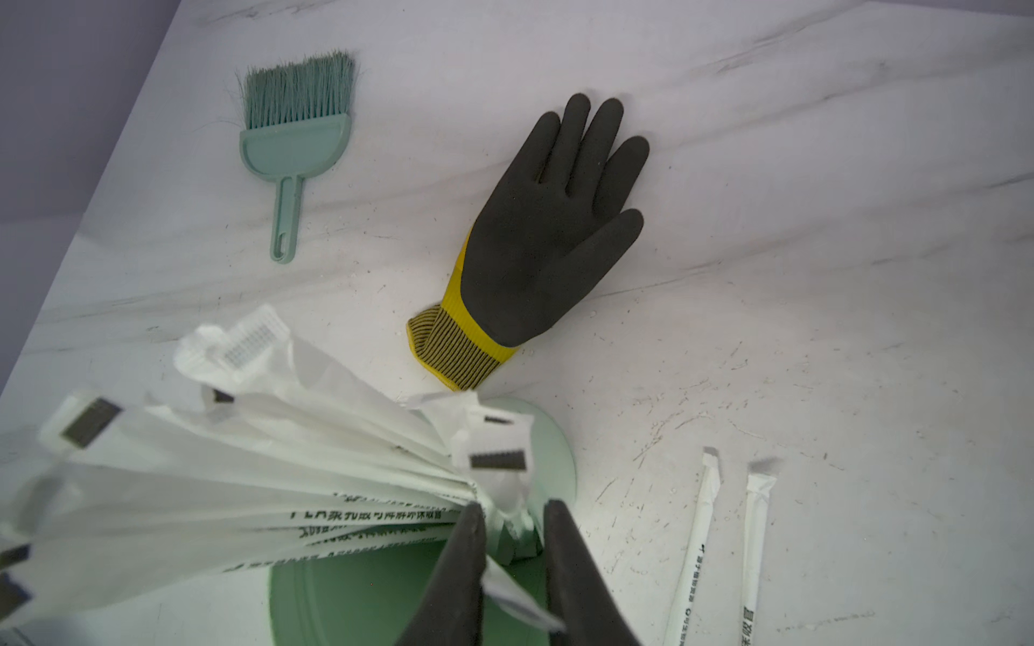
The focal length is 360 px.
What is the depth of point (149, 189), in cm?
39.0
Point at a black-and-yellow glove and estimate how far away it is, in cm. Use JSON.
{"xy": [553, 224], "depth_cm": 27.1}
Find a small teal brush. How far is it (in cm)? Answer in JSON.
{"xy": [297, 128], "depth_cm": 35.2}
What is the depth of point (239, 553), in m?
0.106
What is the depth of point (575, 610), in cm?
6.2
